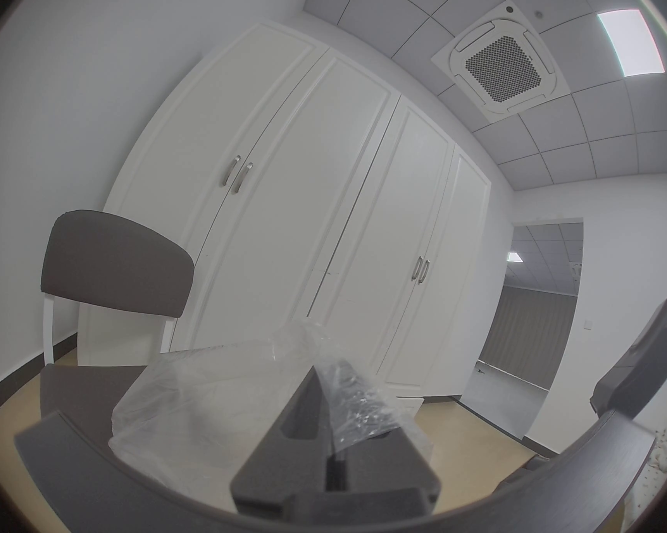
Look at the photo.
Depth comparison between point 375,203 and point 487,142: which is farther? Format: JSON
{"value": "point 487,142"}
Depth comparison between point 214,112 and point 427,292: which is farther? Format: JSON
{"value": "point 427,292"}
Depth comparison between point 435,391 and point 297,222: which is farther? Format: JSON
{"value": "point 435,391"}
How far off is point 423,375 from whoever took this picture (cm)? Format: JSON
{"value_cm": 92.3}
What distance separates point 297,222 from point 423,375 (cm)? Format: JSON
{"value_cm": 97.0}
